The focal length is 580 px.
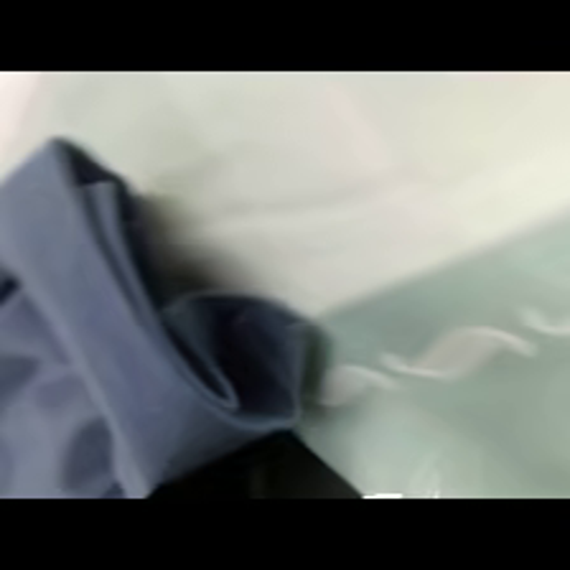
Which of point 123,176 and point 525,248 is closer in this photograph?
point 525,248

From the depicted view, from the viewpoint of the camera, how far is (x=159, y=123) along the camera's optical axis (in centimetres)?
15.7

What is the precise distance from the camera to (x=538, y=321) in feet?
0.404

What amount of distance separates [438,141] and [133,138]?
0.285 feet

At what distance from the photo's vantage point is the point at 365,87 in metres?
0.121

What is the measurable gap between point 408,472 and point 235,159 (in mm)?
98

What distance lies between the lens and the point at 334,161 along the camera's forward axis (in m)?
0.133

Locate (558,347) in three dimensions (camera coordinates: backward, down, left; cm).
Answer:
(-12.3, 0.6, -6.5)

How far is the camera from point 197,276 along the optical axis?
176 millimetres

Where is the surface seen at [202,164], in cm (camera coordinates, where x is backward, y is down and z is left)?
(-15.5, -4.1, 1.2)

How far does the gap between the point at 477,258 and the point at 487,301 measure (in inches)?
0.40

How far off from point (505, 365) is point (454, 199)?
0.040 metres

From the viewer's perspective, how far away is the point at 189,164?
158 millimetres

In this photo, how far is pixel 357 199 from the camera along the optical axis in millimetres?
134

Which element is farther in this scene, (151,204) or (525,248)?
(151,204)

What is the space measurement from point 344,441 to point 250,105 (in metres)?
0.097

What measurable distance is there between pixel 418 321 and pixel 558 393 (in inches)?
1.31

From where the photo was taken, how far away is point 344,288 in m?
0.147

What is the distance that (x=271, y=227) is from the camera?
0.152 meters

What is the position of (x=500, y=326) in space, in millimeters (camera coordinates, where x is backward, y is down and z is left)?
(-129, 2, -56)
